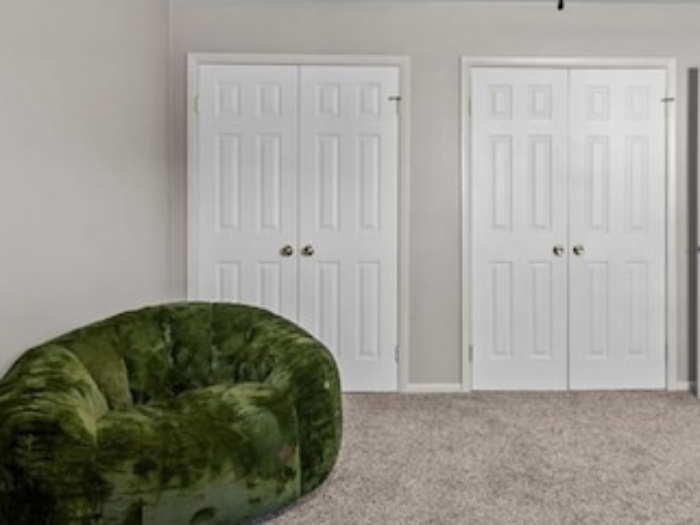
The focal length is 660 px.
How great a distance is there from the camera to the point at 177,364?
10.5 feet

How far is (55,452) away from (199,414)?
41 cm

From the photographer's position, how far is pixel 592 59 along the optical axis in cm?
377

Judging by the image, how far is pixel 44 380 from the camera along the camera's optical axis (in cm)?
251

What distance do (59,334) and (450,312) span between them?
204 cm

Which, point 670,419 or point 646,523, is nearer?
point 646,523

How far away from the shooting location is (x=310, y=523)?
101 inches

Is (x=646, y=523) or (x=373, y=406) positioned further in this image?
(x=373, y=406)

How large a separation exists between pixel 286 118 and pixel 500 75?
133 centimetres

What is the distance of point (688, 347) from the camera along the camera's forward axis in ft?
12.7

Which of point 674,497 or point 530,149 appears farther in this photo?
point 530,149

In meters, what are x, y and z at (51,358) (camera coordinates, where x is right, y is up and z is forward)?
(-1.05, -0.34, 2.67)

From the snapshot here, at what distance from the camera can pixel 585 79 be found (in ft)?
12.5

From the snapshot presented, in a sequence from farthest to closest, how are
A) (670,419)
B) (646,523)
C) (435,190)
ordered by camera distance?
(435,190)
(670,419)
(646,523)

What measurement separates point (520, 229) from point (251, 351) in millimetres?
1796

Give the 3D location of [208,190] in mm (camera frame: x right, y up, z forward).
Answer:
(-826, 447, 4222)

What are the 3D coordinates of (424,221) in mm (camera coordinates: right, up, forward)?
(465, 256, 4025)

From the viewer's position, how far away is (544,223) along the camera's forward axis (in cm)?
390

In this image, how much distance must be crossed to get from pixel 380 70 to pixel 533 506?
8.57ft

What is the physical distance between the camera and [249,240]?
421cm

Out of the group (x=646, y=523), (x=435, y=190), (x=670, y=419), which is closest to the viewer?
(x=646, y=523)

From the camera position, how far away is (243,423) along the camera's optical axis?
7.98ft

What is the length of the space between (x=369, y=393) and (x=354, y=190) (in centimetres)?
124
